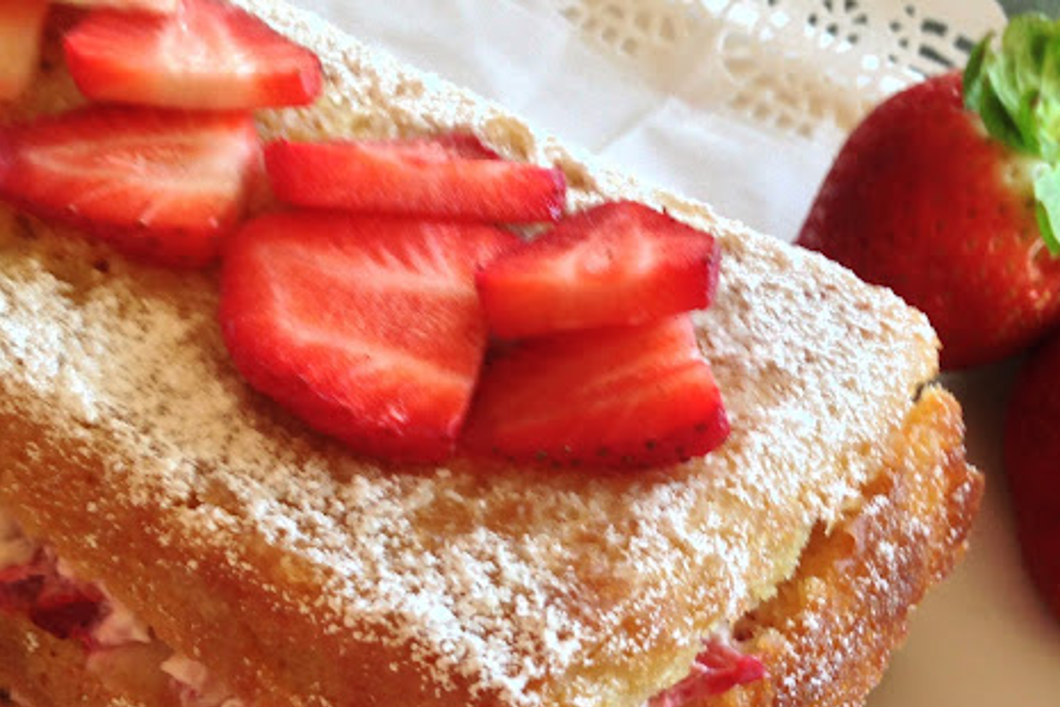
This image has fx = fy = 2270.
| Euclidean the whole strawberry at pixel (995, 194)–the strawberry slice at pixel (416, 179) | 0.086 meters. |
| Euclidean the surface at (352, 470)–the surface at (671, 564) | 0.034 meters. |
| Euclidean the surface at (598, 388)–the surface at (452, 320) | 0.017 meters. |
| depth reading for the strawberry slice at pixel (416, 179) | 0.250 meters. |
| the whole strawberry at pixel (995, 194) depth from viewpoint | 0.295 meters. |
